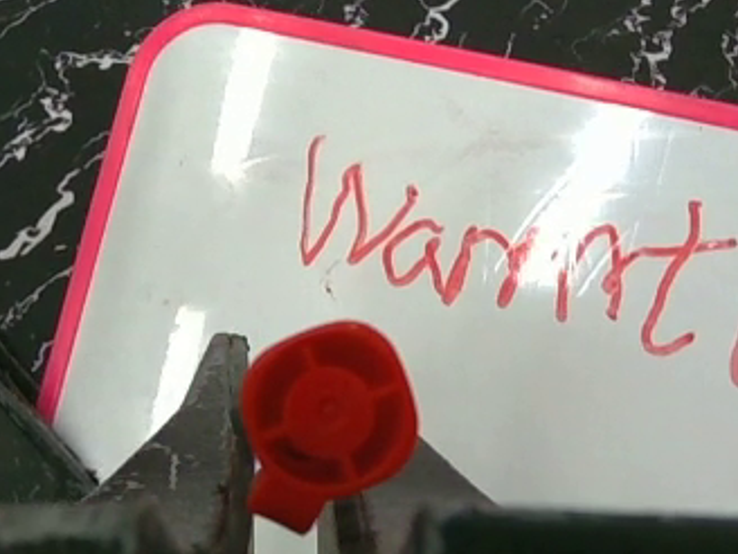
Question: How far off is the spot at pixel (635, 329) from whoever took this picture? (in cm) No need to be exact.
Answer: 23

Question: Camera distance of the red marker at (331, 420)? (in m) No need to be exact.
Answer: 0.07

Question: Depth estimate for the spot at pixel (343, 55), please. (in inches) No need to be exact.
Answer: 9

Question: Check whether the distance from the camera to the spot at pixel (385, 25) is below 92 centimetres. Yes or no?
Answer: yes

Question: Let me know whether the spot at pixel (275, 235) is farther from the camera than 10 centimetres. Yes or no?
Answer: yes

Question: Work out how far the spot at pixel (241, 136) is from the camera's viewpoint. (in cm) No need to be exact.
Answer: 24

